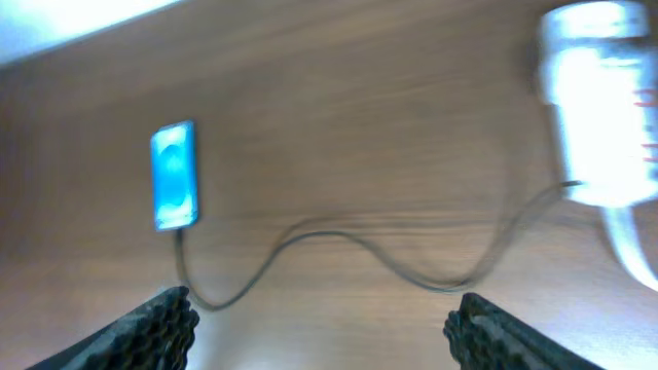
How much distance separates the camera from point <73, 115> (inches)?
Approximately 24.9 inches
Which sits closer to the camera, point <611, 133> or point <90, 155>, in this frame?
Point <611, 133>
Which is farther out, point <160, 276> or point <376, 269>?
Point <160, 276>
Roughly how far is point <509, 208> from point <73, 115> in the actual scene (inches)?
Approximately 29.6 inches
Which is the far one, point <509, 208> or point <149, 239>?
Point <149, 239>
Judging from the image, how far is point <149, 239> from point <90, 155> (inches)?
Approximately 8.4 inches
